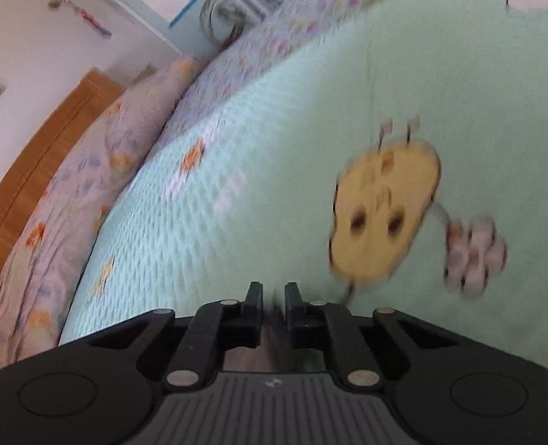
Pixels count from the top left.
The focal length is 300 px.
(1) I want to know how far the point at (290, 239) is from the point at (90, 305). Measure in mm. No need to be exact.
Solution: Roughly 545mm.
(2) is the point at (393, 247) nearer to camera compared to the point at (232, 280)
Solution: yes
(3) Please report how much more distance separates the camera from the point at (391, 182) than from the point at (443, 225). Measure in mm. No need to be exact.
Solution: Roughly 39mm.
